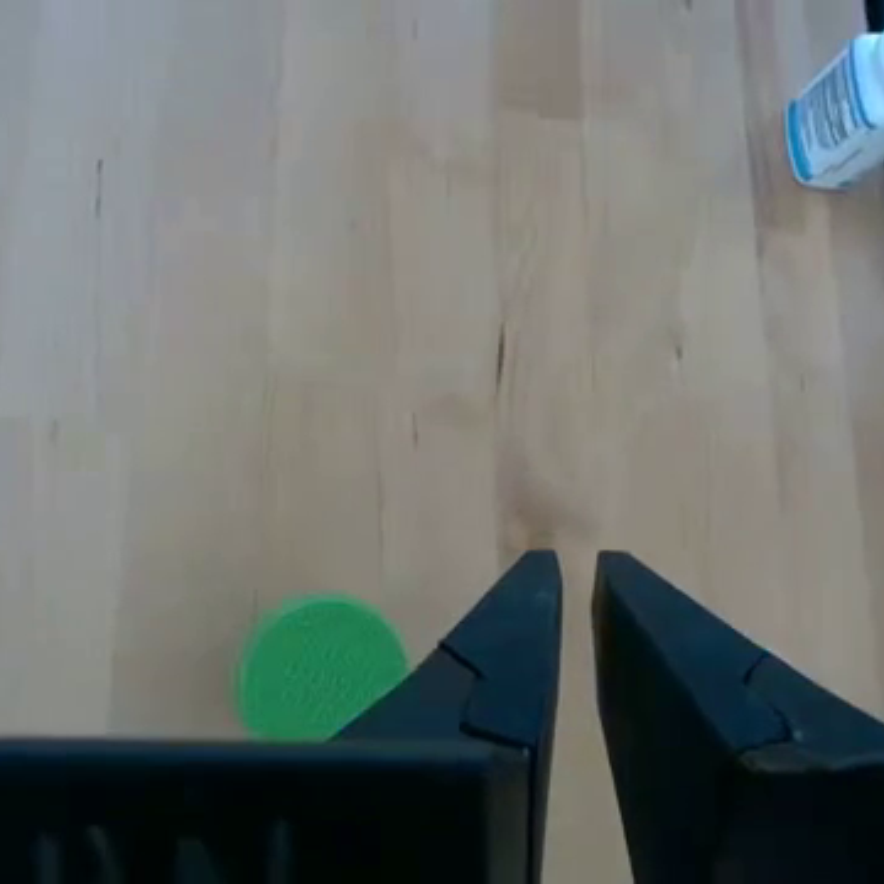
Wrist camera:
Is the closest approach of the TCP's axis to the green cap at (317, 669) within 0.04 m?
no
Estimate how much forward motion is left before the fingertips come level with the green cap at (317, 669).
The green cap at (317, 669) is 0.083 m ahead.
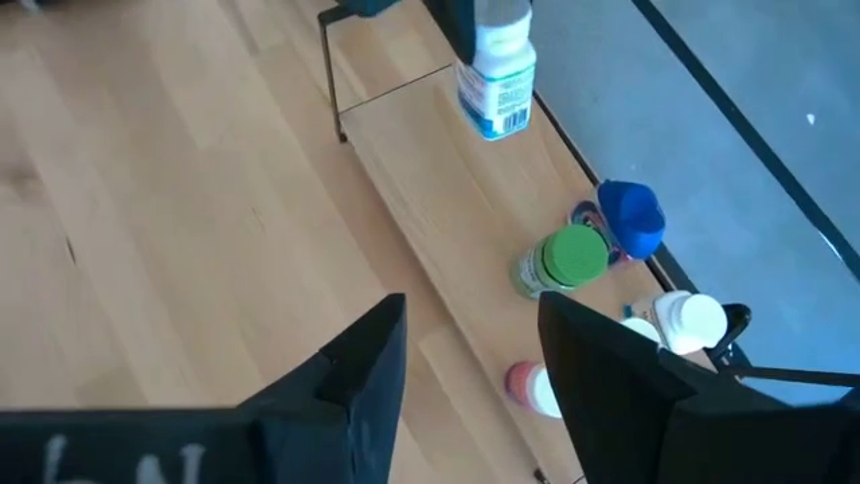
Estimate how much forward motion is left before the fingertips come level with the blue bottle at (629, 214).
The blue bottle at (629, 214) is 0.238 m ahead.
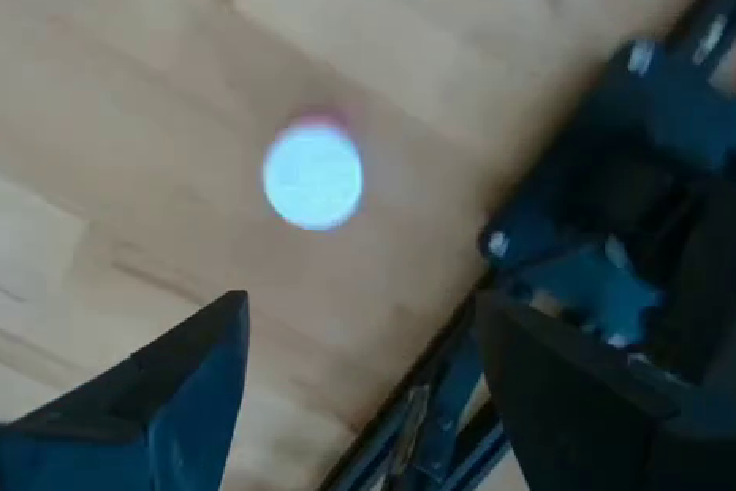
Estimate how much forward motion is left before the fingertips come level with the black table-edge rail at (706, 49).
The black table-edge rail at (706, 49) is 0.141 m ahead.
